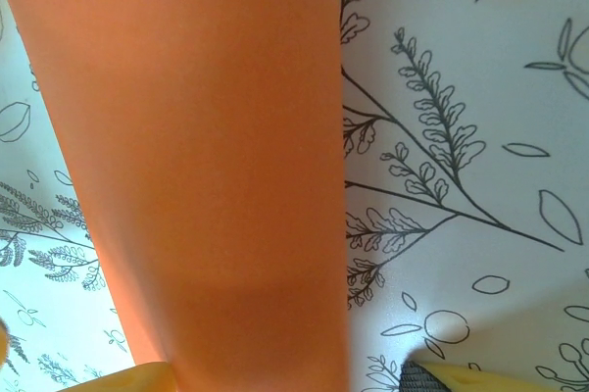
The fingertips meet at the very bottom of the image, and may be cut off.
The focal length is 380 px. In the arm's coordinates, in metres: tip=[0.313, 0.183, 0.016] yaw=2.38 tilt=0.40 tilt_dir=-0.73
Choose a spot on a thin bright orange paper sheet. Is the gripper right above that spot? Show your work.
Thin bright orange paper sheet: at (193, 106)
Going straight down, the gripper lands at: (295, 376)
Offset right in the image ≈ -0.020 m
Offset up in the image ≈ 0.063 m
Image right, in the arm's axes = (cos(yaw), sin(yaw)) = (cos(2.38), sin(2.38)) = (-0.724, 0.690)
Image up, in the arm's axes = (-sin(yaw), cos(yaw)) = (-0.690, -0.724)
Move = offset right × image right + offset up × image up = -0.020 × (-0.724, 0.690) + 0.063 × (-0.690, -0.724) = (-0.029, -0.059) m
Target = tip + move = (0.313, 0.183) + (-0.029, -0.059) = (0.284, 0.124) m
Distance to move = √((-0.029)² + (-0.059)²) = 0.066 m
Lined up (within 0.02 m)? 0.066 ≥ 0.02, so no
